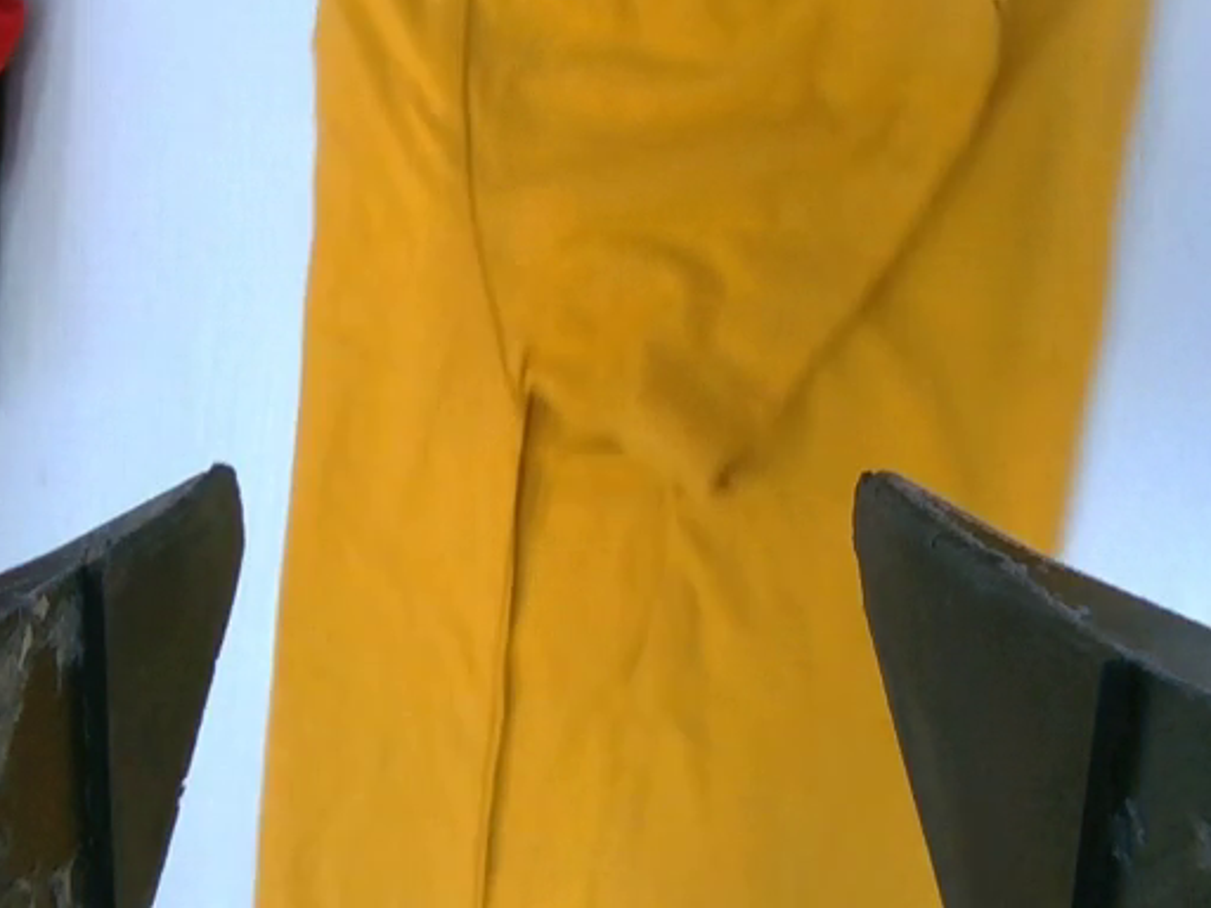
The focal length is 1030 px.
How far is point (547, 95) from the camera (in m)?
0.297
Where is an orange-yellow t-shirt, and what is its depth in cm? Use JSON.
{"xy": [729, 31], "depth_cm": 27.4}
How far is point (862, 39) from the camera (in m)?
0.257
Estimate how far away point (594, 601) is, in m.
0.307
